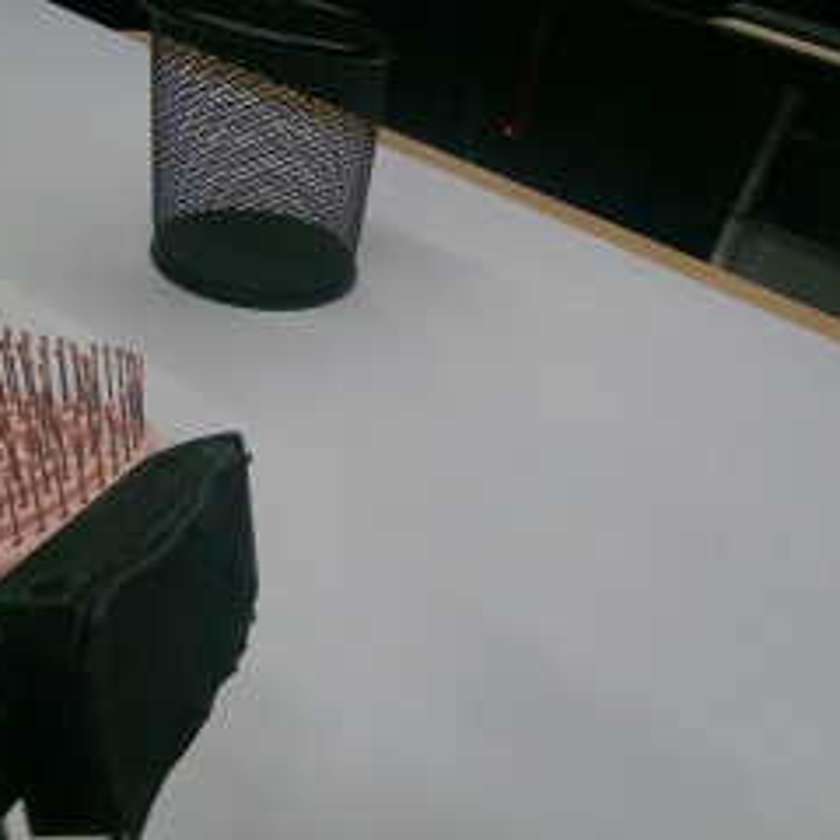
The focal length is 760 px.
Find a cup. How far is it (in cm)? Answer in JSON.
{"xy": [264, 159], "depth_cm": 26.1}
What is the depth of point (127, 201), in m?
0.341
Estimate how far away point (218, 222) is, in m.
0.275
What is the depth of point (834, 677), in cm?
20.8
